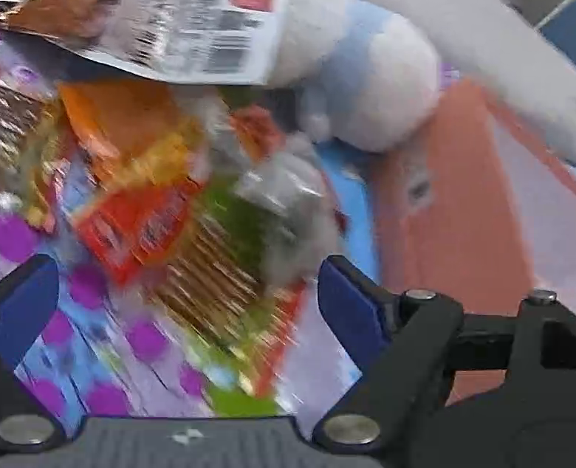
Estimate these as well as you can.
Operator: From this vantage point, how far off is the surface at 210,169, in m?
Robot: around 0.306 m
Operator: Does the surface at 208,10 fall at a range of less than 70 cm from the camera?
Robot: yep
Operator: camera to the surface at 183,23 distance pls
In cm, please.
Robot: around 29.3 cm
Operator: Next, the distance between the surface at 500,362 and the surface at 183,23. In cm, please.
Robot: around 26.1 cm
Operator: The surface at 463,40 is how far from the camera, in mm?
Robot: around 667 mm
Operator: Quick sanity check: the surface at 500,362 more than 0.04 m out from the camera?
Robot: yep
